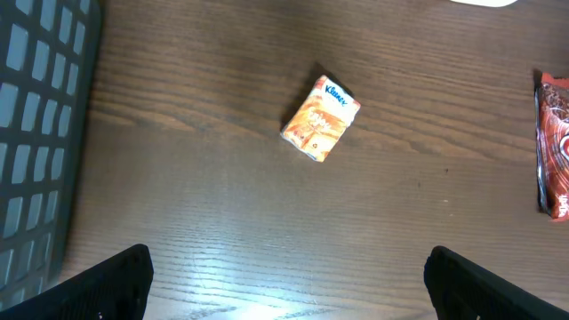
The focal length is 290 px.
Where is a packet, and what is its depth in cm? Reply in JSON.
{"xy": [321, 121], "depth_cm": 28.9}
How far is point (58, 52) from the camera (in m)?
0.214
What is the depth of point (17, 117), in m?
0.181
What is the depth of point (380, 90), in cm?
33.1
